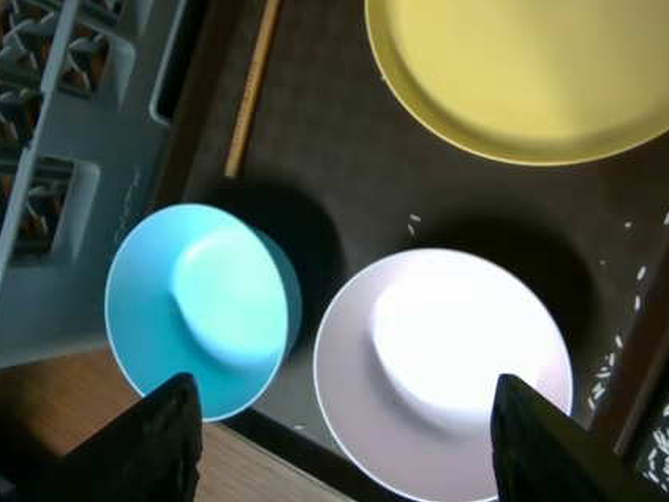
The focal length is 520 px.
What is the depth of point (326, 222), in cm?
30.5
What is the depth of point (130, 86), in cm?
29.1
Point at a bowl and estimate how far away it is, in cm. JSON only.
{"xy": [434, 325], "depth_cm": 27.2}
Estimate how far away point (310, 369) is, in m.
0.307
